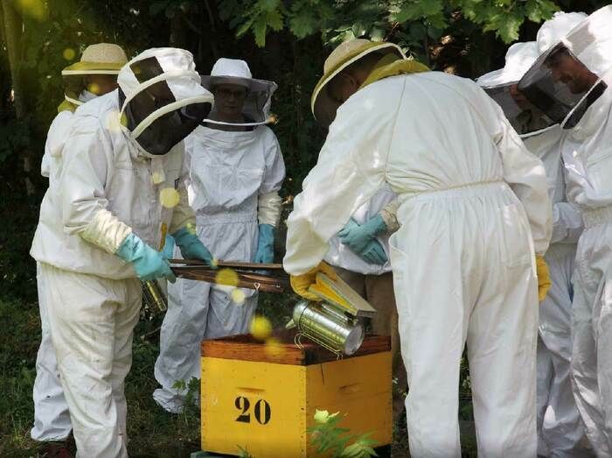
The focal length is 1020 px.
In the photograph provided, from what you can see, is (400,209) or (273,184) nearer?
(400,209)

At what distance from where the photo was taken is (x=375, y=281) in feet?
16.2

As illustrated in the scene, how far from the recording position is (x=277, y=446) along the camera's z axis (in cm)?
365

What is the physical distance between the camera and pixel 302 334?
3.77 meters

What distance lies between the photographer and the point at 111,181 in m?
4.05

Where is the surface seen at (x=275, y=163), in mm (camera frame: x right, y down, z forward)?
(-169, -368, 5734)

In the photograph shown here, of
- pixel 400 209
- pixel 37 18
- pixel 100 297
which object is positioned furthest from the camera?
pixel 37 18

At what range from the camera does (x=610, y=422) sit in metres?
3.89

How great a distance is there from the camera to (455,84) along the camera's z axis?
11.4 ft

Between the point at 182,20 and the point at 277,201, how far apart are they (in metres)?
2.45

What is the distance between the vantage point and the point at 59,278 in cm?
408

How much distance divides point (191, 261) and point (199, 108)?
0.77m

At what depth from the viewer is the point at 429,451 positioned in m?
3.27

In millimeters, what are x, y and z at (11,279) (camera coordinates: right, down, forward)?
(-2363, 407, 8195)

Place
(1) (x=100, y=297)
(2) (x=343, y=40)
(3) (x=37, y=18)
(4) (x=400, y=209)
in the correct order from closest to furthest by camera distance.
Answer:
(4) (x=400, y=209)
(1) (x=100, y=297)
(2) (x=343, y=40)
(3) (x=37, y=18)

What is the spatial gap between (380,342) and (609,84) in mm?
1347

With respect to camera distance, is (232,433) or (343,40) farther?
(343,40)

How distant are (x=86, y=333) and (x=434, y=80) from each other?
5.53 ft

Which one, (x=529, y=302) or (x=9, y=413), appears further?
(x=9, y=413)

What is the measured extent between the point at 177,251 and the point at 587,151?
8.11 feet

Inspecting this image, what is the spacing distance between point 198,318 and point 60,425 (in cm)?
101

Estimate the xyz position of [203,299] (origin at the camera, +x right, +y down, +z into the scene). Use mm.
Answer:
(-564, 384, 5602)

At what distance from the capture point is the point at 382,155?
3.37 metres
